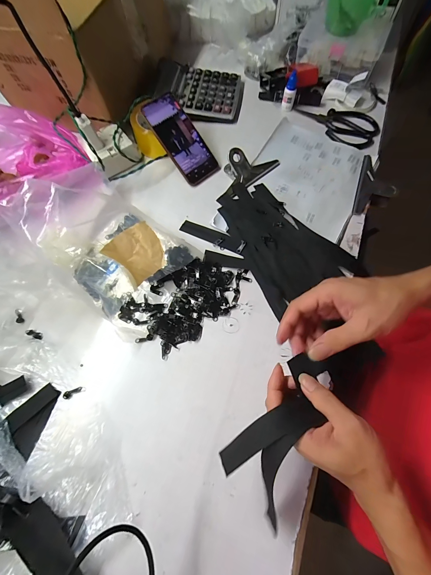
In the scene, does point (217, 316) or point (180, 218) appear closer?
point (217, 316)

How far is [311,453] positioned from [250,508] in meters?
0.142

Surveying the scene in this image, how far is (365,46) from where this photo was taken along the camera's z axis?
21.27 inches

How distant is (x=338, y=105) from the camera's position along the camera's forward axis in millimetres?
576

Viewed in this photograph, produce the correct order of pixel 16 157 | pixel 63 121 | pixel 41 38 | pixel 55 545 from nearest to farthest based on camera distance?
pixel 55 545
pixel 41 38
pixel 63 121
pixel 16 157

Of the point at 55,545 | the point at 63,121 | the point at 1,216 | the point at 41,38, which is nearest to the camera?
the point at 55,545

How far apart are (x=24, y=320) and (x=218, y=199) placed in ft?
1.276

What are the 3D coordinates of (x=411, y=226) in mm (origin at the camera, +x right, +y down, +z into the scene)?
(1358, -421, 1807)

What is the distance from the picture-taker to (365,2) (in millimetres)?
557

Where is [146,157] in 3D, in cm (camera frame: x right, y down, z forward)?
(-14.7, -27.6, 55.5)

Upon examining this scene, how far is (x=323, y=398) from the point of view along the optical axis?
0.261m

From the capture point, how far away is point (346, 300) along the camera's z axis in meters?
0.269

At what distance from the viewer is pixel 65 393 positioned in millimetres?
376

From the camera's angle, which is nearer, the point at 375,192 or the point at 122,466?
the point at 122,466

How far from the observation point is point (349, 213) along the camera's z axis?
1.533ft

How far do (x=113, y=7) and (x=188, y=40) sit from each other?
0.846ft

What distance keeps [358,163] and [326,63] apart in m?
0.280

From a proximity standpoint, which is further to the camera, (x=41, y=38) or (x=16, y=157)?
(x=16, y=157)

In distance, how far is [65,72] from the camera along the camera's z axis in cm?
46.3

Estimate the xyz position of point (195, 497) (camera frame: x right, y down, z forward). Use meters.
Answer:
(-0.025, 0.262, 0.325)

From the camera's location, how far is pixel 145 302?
0.424 m

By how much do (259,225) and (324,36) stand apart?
1.557 ft

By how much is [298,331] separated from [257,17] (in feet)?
2.715
